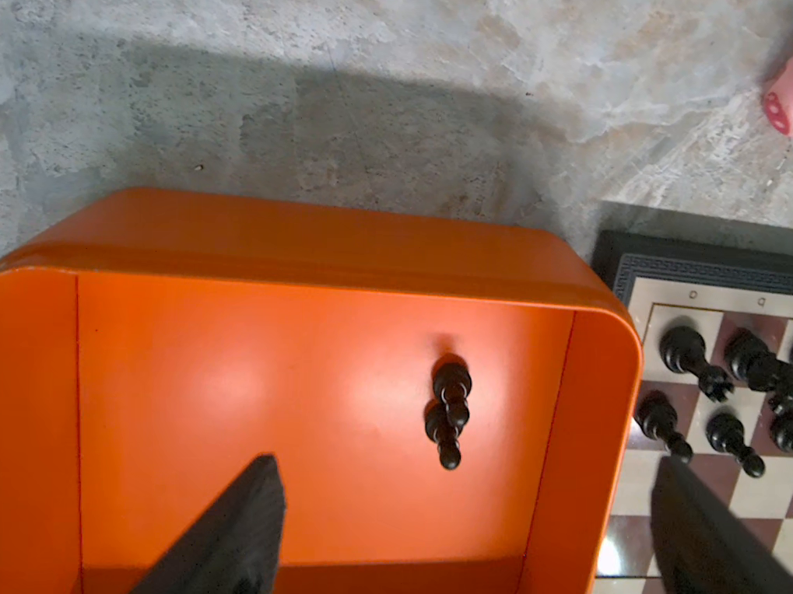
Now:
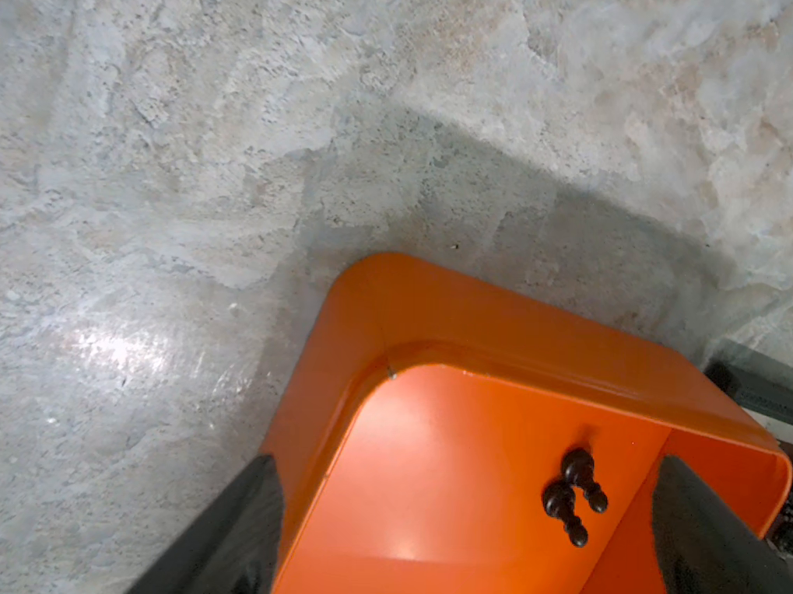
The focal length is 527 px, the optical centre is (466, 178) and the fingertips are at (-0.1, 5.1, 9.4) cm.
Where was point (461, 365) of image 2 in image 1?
[60, 263]
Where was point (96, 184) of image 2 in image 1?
out of view
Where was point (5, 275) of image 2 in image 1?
out of view
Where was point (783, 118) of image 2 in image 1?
out of view
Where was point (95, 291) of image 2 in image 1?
out of view
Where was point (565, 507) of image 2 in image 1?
[443, 429]
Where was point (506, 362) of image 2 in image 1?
[140, 255]
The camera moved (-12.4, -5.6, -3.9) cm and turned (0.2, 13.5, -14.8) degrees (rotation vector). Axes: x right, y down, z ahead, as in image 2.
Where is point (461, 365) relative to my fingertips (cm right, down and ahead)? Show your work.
Match in image 1: (60, 263)
Lens distortion: small
Without the rotation = (60, 263) rotated by (-0.2, -13.5, 14.8) degrees = (-199, 134)
Shift in x = -199 - 461 = -660 px
Pixels from centre = -199 - 466 = -665 px
Depth = (focal length * move right - pixels from centre * move ahead) / shift = (527 * (-12.4) - (-665) * (-3.9)) / (-660) = (-6534.8 - 2593.5) / (-660) = -9128.3 / (-660) = 13.8 cm
Right of the camera ≈ -0.1 cm
Down from the camera ≈ 4.6 cm
Offset = (right, down, depth) - fingertips = (-0.1, 4.6, 13.8) - (-0.1, 5.1, 9.4) = (0.0, -0.5, 4.4) cm
Would closing now pinch that exact spot? no
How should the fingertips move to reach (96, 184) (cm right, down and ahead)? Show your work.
Match in image 1: out of view, so can't triangulate
Depth by eye ≈ 15.3 cm
Right of the camera = (x - centre x) * depth / focal length = (96 - 466) * 15.3 / 527 = -10.7 cm
Down from the camera = (y - centre y) * depth / focal length = (184 - 178) * 15.3 / 527 = 0.2 cm
Offset = (right, down, depth) - fingertips = (-10.7, 0.2, 15.3) - (-0.1, 5.1, 9.4) = (-10.6, -4.9, 5.9) cm
Would closing now pinch that exact spot? no
